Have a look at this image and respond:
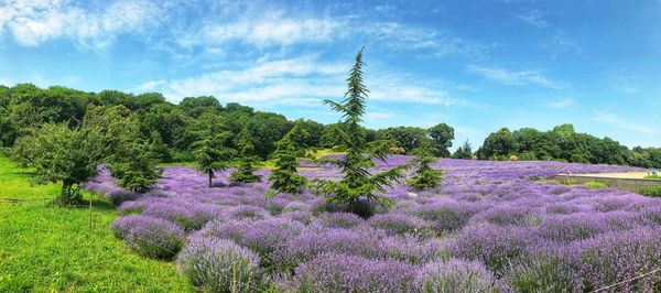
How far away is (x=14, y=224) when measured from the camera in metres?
9.02

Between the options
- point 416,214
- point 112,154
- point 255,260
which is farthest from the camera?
point 112,154

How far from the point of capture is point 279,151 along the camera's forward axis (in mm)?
15695

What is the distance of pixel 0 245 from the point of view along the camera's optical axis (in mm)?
7039

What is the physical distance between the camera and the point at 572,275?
4027 millimetres

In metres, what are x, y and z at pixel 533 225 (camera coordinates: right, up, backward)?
(4.38, -1.70, -8.21)

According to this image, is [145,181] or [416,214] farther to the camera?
[145,181]

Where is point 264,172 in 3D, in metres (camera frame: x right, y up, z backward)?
(-5.56, -2.20, -32.31)

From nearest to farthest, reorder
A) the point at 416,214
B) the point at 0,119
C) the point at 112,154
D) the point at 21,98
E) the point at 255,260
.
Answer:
the point at 255,260
the point at 416,214
the point at 112,154
the point at 0,119
the point at 21,98

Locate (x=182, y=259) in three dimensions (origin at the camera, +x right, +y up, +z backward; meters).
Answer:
(-2.30, -1.75, -5.91)

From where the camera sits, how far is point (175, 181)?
22.7m

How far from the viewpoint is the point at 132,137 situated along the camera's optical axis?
17109 millimetres

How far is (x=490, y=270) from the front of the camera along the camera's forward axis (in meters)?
4.99

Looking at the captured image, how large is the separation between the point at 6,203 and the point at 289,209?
9611 mm

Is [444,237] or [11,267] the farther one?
[444,237]

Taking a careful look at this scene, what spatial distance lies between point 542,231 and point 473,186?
12631 mm

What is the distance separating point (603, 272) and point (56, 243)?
8912mm

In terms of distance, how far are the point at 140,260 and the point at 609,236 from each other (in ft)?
24.2

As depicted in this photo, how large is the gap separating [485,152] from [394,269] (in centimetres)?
8052

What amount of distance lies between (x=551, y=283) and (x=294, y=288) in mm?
2796

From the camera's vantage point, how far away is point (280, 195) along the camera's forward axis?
1441 centimetres

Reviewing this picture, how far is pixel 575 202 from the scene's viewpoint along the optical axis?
1170 cm

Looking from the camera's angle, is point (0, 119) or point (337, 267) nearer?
point (337, 267)
